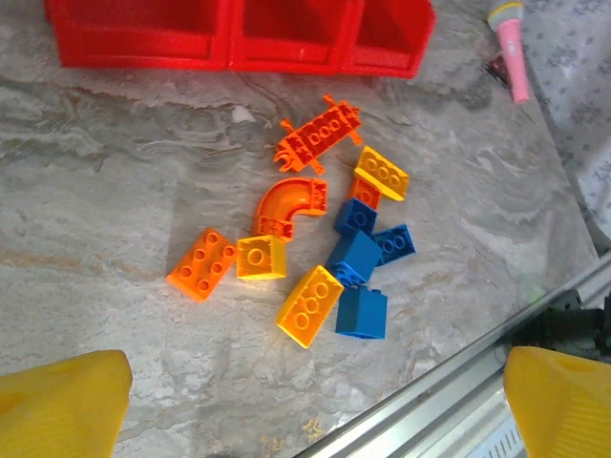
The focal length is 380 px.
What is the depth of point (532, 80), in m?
0.733
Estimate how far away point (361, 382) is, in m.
0.341
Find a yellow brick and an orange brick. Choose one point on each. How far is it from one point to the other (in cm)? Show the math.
Yellow brick: pixel (262, 255), depth ≈ 29.8 cm
Orange brick: pixel (202, 267), depth ≈ 27.6 cm
Offset in the image plane ≈ 4.1 cm
Depth offset = 29.8 − 27.6 = 2.2 cm
Distance = √(offset in the image plane² + depth offset²) = √(4.1² + 2.2²) = 4.7 cm
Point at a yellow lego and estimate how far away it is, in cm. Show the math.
Location: (304, 312)
Edges: (290, 335), (328, 272)
Size in the image = √((328 − 290)² + (335 − 272)²) = 74 px
Actual size ≈ 6.4 cm
Distance = focal length × actual size ÷ size in the image = 380 × 6.4 ÷ 74 = 32.9 cm
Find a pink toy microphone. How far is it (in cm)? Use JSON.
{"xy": [503, 18], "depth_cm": 61.0}
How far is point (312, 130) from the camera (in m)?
0.366
